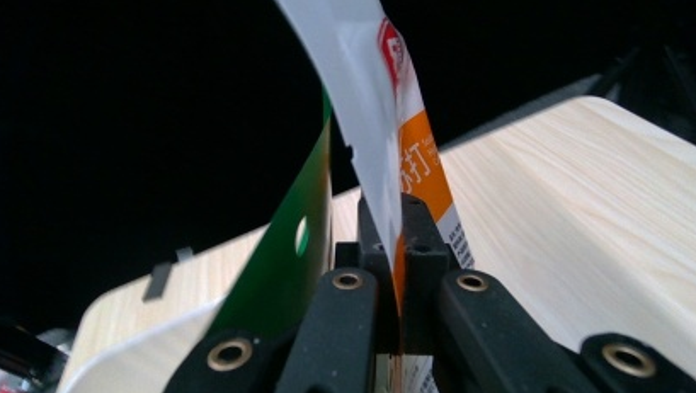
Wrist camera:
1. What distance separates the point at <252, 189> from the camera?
Looks like 875 millimetres.
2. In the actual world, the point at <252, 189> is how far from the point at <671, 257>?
My estimate is 769 millimetres.
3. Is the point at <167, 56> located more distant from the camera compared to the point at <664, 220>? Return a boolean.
true
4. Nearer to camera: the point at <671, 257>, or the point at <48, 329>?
It looks like the point at <671, 257> is nearer.
